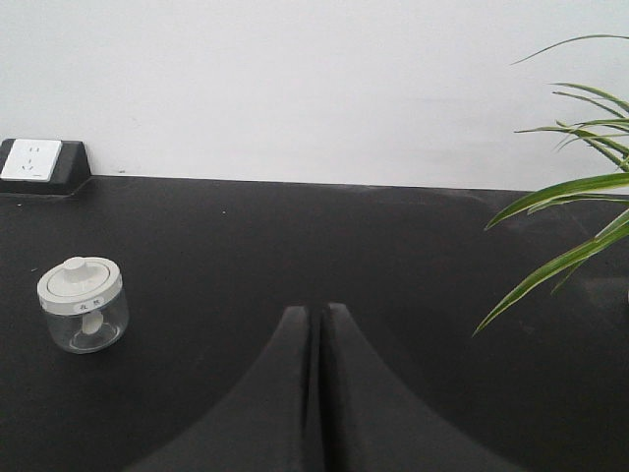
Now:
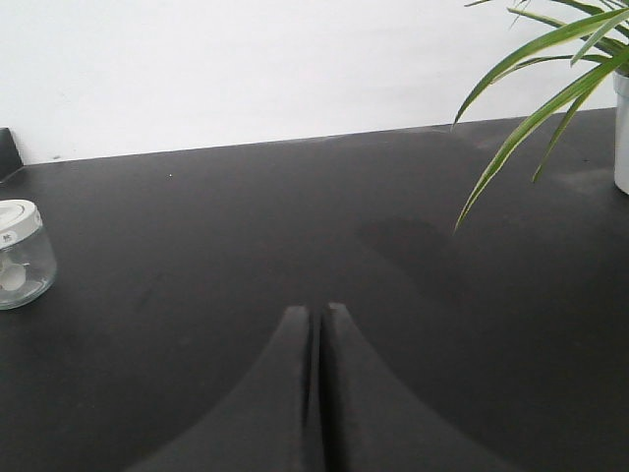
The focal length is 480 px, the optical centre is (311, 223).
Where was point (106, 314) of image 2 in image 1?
[168, 371]
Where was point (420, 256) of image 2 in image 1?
[437, 356]
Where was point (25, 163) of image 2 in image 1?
[93, 173]
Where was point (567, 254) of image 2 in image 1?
[567, 378]
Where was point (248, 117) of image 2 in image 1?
[298, 159]
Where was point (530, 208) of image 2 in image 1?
[544, 316]
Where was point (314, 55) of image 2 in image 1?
[369, 113]
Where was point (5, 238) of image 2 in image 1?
[95, 302]
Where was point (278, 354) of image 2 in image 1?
on the gripper
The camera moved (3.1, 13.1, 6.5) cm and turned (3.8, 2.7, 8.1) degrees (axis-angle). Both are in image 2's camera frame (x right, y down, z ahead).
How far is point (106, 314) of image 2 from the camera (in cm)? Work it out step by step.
Same point in image 1: (168, 371)
Lens distortion: small
Corrected for the turn = (168, 371) rotated by (-3.8, -2.7, -8.1) degrees = (165, 430)
Disparity in y = 430 - 314 = 116 px
Pixels from centre = 430 - 223 = 207 px
Depth = (focal length * move down - pixels from centre * move ahead) / disparity = (480 * 13.1 - 207 * 6.5) / 116 = (6288 - 1345.5) / 116 = 4942.5 / 116 = 42.6 cm
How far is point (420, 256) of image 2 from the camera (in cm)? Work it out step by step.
Same point in image 1: (437, 356)
Lens distortion: small
Corrected for the turn = (437, 356) rotated by (-3.8, -2.7, -8.1) degrees = (435, 371)
Disparity in y = 371 - 256 = 115 px
Pixels from centre = 371 - 223 = 148 px
Depth = (focal length * move down - pixels from centre * move ahead) / disparity = (480 * 13.1 - 148 * 6.5) / 115 = (6288 - 962) / 115 = 5326 / 115 = 46.3 cm
